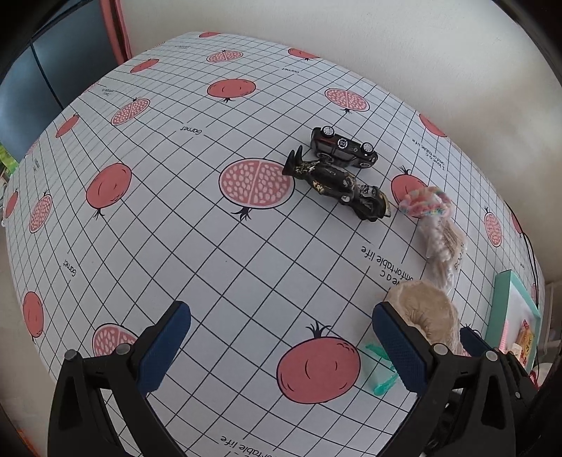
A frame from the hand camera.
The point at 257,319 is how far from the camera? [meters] It's 0.162 meters away.
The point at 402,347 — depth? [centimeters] 7.3 centimeters.
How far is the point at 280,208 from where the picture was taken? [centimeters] It's about 19.5 centimeters away.
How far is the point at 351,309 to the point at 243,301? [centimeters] ~9.1 centimeters
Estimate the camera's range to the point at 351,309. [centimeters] It's 17.1 centimeters away.
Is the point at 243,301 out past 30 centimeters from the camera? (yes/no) no
